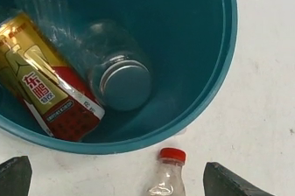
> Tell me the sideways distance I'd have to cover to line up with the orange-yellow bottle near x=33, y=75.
left 8.8 cm
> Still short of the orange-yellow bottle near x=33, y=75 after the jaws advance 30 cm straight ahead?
no
